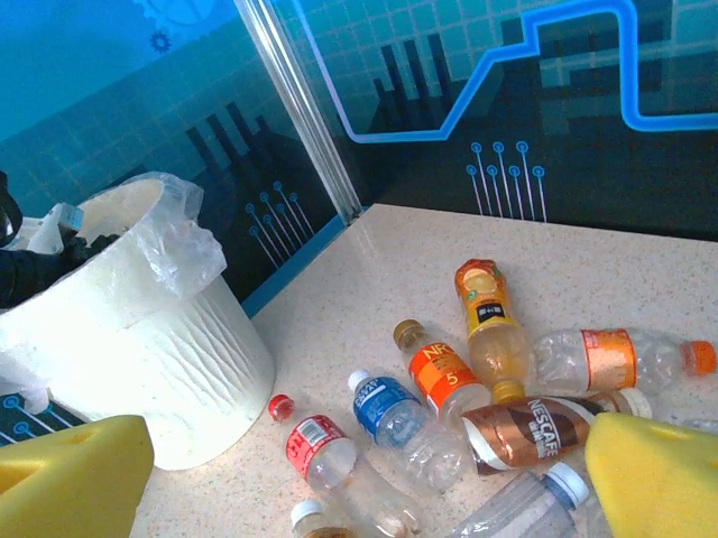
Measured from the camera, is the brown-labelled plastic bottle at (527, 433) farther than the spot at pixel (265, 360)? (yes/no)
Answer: no
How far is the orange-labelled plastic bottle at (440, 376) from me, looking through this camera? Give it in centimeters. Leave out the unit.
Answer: 44.9
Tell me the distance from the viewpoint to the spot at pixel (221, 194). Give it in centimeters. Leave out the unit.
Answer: 77.3
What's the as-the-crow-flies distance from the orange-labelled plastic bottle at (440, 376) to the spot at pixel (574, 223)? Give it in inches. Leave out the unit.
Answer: 13.8
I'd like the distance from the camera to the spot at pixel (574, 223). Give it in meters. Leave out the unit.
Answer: 0.640
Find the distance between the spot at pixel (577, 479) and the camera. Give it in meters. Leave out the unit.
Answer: 0.348
